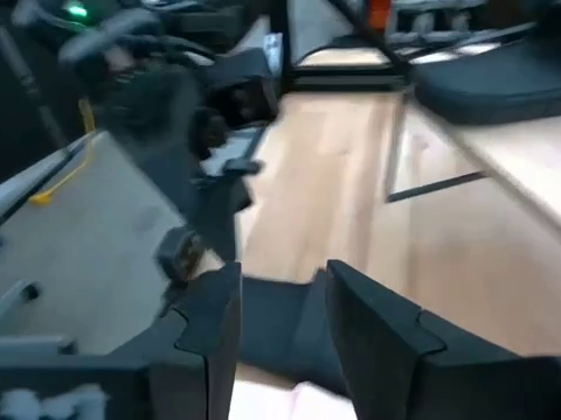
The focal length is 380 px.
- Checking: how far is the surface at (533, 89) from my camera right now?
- 0.298 m
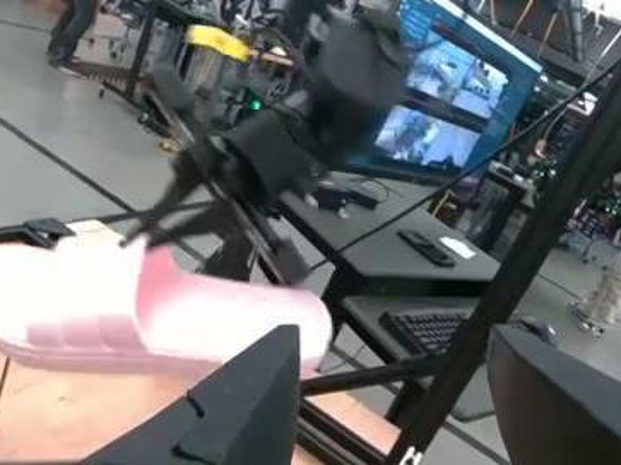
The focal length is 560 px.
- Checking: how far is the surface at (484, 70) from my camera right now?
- 1.318 m
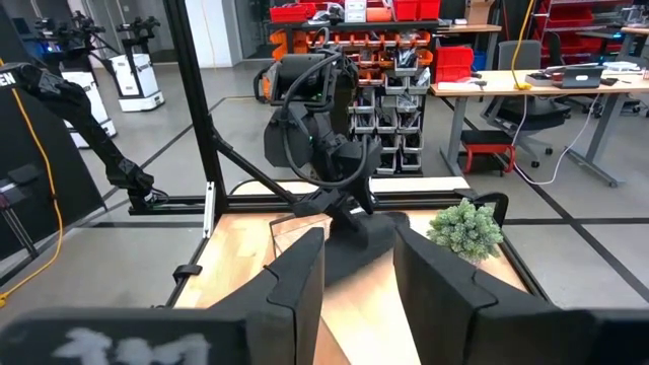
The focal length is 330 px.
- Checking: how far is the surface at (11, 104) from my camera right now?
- 1.948 m
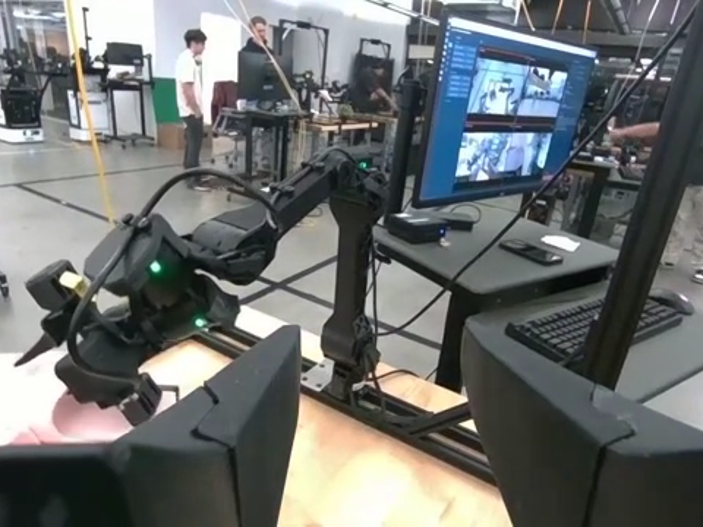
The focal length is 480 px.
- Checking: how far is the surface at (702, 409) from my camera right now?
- 2.200 m
